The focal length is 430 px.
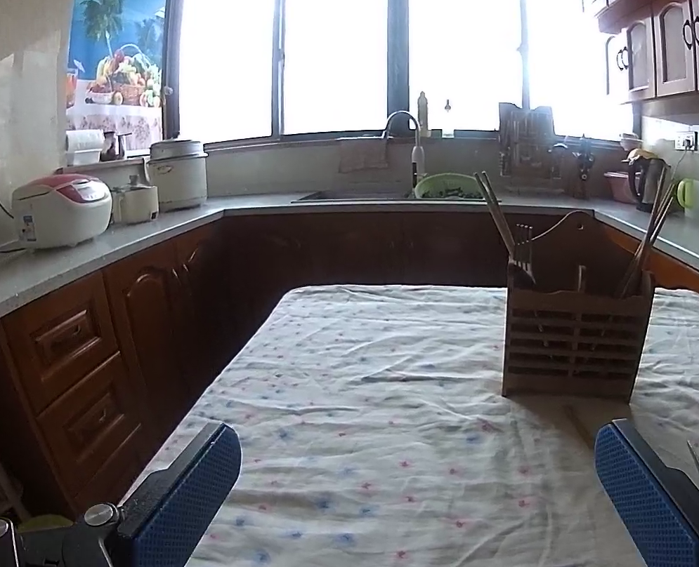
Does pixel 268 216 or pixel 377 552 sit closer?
pixel 377 552

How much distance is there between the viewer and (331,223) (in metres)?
1.584

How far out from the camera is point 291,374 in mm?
479

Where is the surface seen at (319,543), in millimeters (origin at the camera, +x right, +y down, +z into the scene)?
(-25, 171, 250)

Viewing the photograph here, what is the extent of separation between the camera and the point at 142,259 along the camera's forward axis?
1172 mm

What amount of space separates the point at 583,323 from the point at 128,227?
55.61 inches

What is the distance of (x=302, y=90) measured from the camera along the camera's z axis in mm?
2194

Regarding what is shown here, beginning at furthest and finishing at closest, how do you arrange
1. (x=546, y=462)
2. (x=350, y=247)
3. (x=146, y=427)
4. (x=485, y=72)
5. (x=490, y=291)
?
1. (x=485, y=72)
2. (x=350, y=247)
3. (x=146, y=427)
4. (x=490, y=291)
5. (x=546, y=462)

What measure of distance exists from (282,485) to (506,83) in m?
2.216

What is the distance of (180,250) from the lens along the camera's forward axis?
1.376 meters

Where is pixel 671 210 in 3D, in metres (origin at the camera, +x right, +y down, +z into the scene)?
(1.257, -0.309, 1.353)

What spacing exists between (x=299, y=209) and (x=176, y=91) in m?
1.387

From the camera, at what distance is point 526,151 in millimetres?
1718

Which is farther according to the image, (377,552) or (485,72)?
(485,72)

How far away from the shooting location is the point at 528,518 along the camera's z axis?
9.84 inches

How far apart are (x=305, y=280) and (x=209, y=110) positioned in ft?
4.409

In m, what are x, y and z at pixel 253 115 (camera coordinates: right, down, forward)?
(-0.559, -0.933, 2.266)

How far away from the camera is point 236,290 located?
173.3 cm

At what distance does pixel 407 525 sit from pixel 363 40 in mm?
2314

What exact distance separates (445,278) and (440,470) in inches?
51.02

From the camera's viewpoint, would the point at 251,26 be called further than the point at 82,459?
Yes

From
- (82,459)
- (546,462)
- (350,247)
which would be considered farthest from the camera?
(350,247)

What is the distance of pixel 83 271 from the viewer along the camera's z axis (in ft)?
3.013
